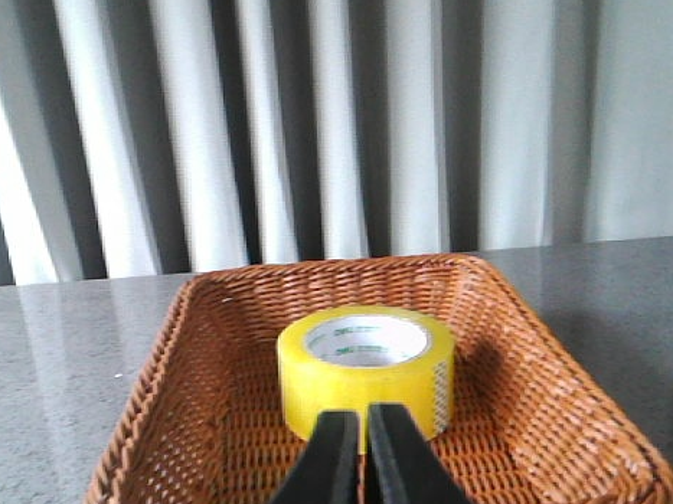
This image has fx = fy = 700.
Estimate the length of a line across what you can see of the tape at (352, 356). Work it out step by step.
True size ≈ 10.4 cm
Edge pixels: (280, 379), (451, 379)
Apparent size = 451 − 280 = 171 px
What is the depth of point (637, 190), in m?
0.822
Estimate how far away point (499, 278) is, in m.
0.525
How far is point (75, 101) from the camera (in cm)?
71.3
